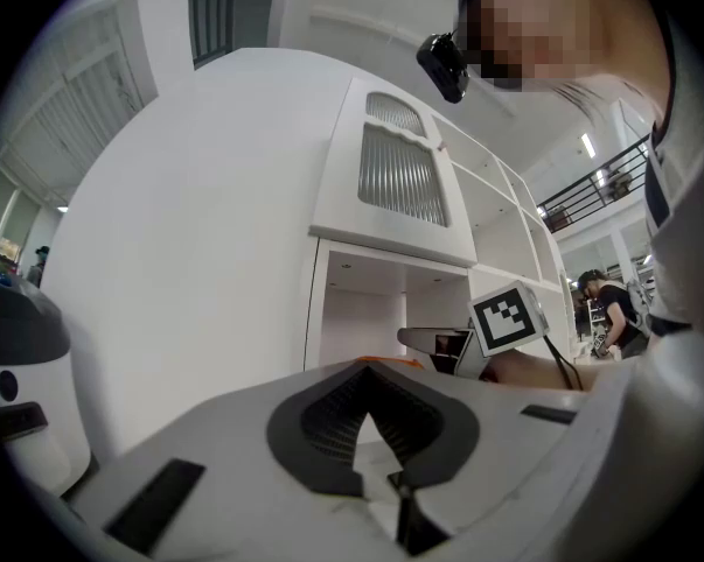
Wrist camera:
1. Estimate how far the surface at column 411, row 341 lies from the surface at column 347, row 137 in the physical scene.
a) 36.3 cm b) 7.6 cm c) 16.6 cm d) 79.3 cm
a) 36.3 cm
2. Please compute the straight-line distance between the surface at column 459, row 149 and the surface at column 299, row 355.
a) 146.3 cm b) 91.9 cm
b) 91.9 cm
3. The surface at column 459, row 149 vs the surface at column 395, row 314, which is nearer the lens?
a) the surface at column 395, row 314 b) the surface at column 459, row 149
a) the surface at column 395, row 314
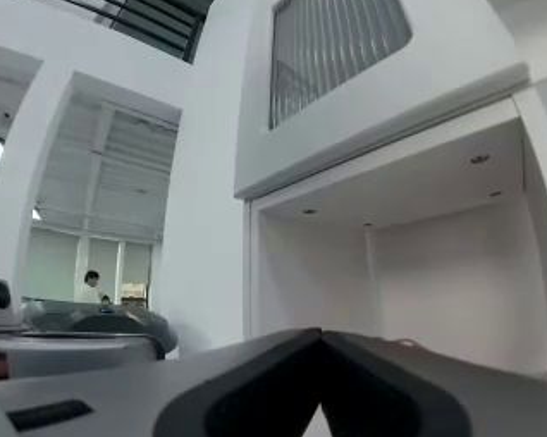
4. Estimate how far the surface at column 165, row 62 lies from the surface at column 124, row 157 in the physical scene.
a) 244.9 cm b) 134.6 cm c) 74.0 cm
b) 134.6 cm
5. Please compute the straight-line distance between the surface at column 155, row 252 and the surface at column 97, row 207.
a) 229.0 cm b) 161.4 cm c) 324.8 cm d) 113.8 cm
a) 229.0 cm
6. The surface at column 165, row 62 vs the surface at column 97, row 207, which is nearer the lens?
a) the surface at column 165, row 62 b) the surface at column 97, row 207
a) the surface at column 165, row 62
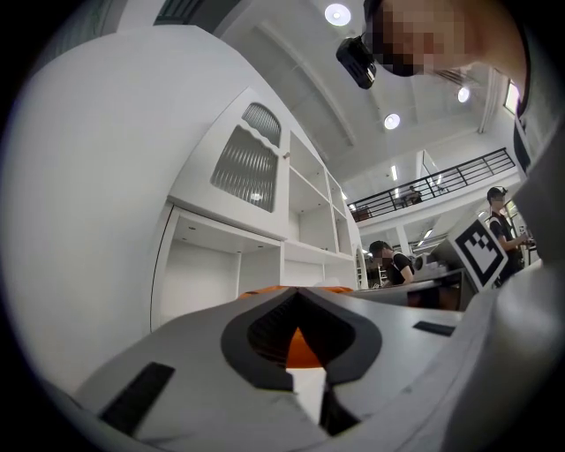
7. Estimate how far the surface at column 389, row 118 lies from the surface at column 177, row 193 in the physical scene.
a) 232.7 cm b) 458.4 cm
b) 458.4 cm
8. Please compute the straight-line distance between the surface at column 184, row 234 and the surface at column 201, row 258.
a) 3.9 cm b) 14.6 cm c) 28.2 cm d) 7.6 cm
b) 14.6 cm
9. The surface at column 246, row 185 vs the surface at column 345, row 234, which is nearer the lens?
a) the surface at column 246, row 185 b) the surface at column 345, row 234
a) the surface at column 246, row 185
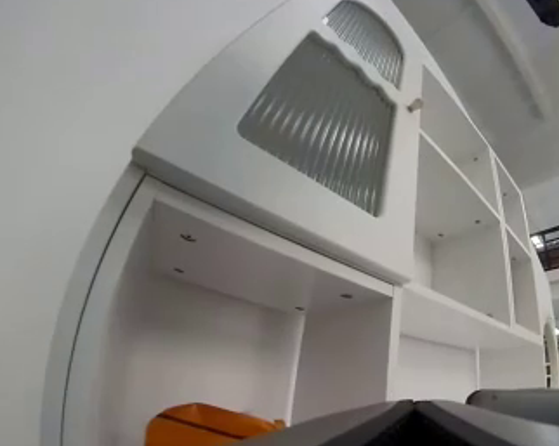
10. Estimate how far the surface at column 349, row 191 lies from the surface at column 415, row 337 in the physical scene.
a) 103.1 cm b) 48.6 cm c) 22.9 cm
b) 48.6 cm
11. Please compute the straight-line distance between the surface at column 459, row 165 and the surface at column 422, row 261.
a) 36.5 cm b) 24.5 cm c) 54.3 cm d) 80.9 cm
a) 36.5 cm
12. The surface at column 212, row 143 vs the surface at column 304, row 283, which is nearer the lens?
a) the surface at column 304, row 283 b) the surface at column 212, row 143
b) the surface at column 212, row 143
